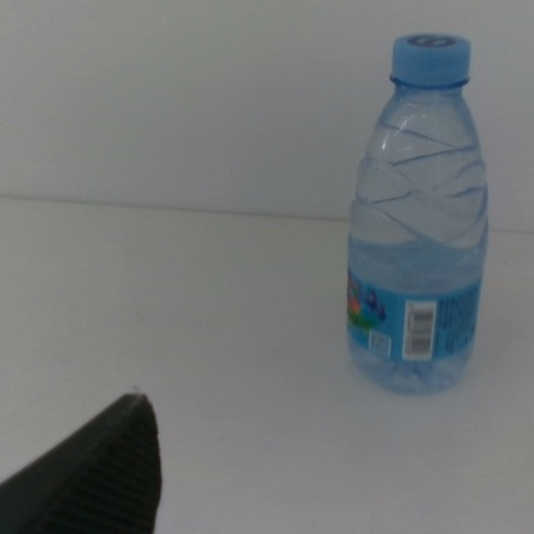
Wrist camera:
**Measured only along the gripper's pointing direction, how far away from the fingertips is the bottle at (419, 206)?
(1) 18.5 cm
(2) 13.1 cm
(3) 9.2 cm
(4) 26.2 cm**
1

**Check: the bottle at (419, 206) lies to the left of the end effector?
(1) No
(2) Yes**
1

